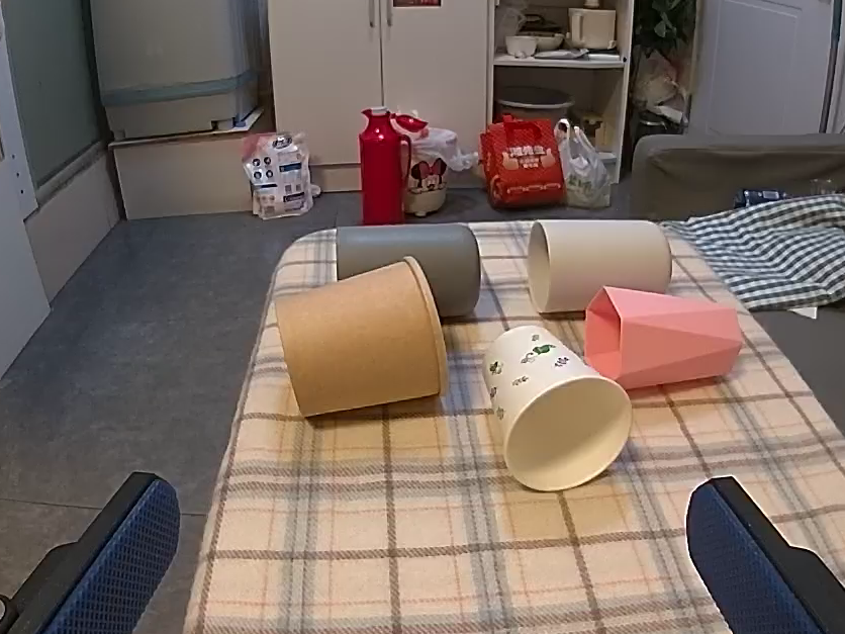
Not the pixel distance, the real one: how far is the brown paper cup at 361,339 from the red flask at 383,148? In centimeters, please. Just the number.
142

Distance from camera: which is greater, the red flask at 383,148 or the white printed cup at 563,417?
red flask

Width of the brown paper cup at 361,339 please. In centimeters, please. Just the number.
9

